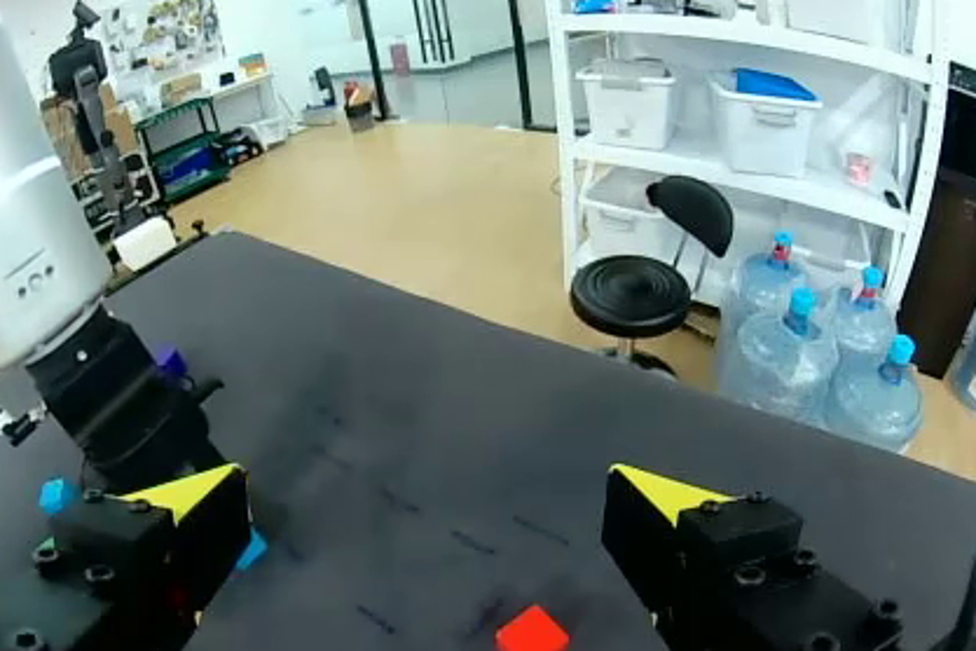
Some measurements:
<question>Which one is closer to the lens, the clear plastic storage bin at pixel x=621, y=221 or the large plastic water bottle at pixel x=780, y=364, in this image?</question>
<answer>The large plastic water bottle.</answer>
